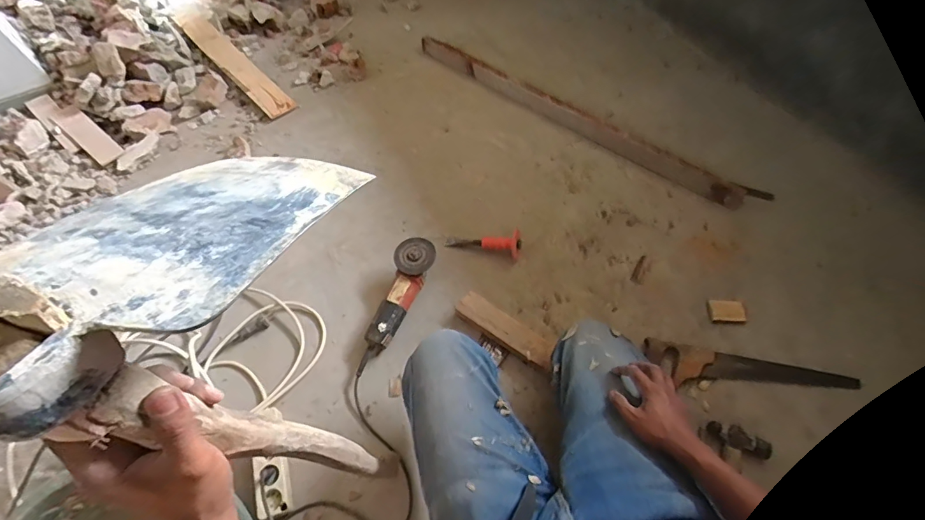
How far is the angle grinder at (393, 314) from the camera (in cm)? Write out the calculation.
Opposite edges: (423, 238), (356, 376)
Actual size ≈ 36.3 cm
Size in the image = √((423 - 356)² + (376 - 238)²) = 153 px
Focal length ≈ 430 px
Depth = focal length · actual size / size in the image = 430 · 36.3 / 153 = 102.0 cm
